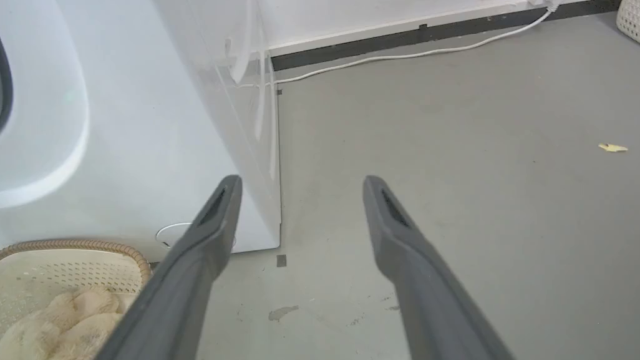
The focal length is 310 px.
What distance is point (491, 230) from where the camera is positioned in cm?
50.6

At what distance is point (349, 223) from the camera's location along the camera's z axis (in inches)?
21.28

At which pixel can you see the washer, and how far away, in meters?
[145,102], 0.239 meters

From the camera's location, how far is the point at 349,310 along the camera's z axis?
0.457 metres

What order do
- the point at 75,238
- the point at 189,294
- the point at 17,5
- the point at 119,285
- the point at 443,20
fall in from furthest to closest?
the point at 443,20, the point at 119,285, the point at 75,238, the point at 17,5, the point at 189,294

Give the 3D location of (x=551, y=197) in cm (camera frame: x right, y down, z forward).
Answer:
(37.7, 2.8, 52.7)

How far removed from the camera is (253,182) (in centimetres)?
37.2

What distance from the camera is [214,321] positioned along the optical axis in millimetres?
464

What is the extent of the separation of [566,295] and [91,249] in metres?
0.649

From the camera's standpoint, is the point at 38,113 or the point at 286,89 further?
the point at 286,89

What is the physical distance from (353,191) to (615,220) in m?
0.401

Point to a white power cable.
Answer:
(395, 57)

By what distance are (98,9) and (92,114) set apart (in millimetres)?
99

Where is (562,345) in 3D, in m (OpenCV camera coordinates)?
(0.302, 0.206, 0.401)

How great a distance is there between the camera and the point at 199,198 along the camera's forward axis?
1.171ft

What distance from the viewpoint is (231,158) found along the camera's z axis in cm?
30.9

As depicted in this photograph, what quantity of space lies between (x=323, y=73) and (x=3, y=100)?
26.42 inches

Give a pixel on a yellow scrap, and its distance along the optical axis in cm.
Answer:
(611, 146), 56.8 cm

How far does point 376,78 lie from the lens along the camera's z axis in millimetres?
763

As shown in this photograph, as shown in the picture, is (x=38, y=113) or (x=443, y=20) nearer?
(x=38, y=113)
